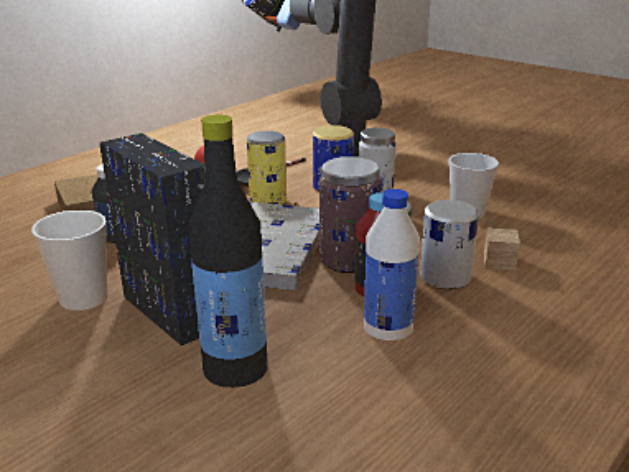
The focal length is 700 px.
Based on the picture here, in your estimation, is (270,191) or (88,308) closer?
(88,308)

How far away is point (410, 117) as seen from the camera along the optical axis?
5.651 feet

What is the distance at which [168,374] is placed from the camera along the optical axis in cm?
82.0

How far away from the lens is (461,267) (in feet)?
3.18

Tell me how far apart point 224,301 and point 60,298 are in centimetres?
31.5

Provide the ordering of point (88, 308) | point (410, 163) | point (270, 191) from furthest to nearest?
point (410, 163)
point (270, 191)
point (88, 308)

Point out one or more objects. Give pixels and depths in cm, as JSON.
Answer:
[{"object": "jar", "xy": [344, 208], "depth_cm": 98.0}, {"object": "cube", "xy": [501, 249], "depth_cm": 102.6}, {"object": "can", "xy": [267, 166], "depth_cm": 120.4}]

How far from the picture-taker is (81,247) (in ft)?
2.95

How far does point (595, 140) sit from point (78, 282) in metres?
1.17

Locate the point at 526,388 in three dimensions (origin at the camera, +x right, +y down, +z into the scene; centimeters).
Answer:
(24.1, 17.4, 78.8)

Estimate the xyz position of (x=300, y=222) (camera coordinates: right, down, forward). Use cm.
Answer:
(-2.2, -2.1, 113.2)

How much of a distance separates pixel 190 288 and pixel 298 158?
2.191 ft

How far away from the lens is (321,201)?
100.5 centimetres

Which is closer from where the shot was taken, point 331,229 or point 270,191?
point 331,229

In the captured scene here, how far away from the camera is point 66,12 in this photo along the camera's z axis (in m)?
1.39

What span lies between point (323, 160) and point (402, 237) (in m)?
0.47

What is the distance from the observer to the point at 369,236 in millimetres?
841

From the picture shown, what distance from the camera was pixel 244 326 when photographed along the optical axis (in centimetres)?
76.5
